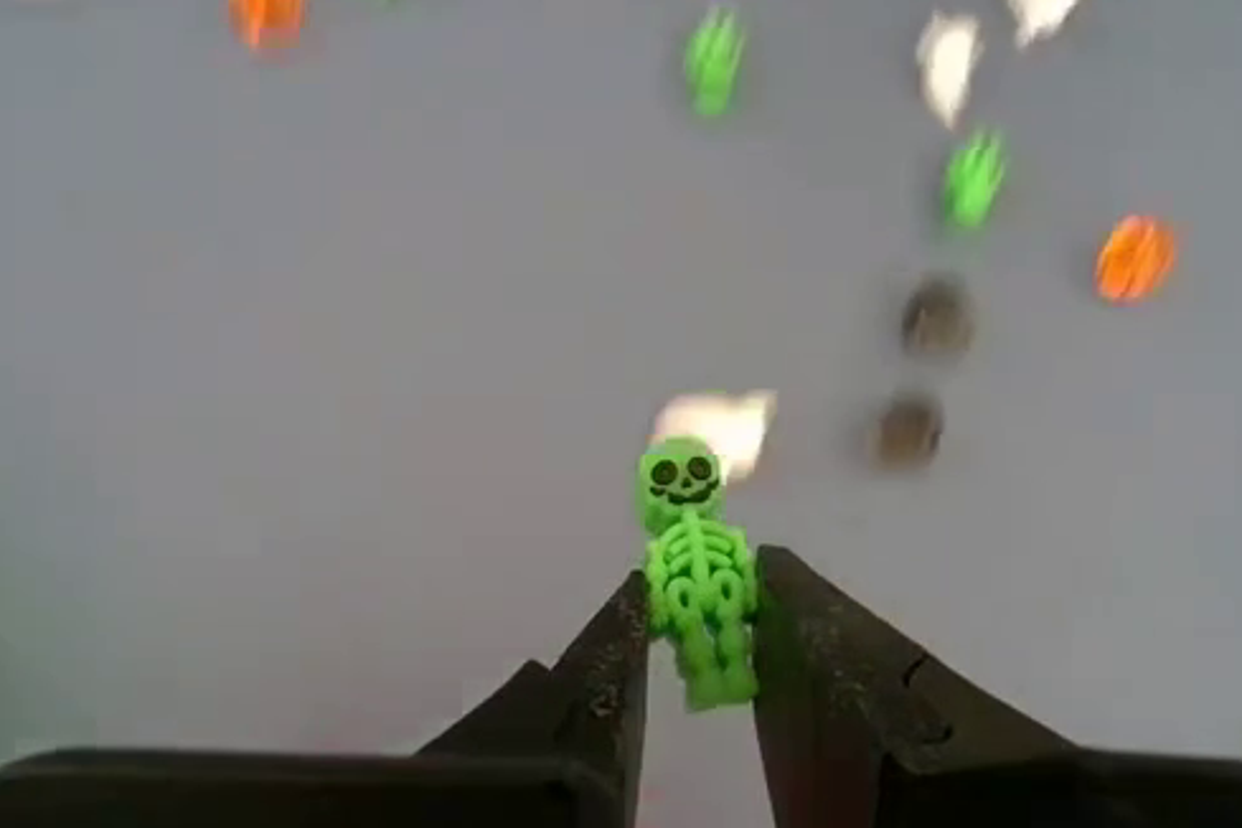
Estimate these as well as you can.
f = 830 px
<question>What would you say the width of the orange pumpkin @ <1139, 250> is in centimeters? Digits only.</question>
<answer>2.5</answer>
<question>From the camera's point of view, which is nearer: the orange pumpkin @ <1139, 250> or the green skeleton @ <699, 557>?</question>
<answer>green skeleton</answer>
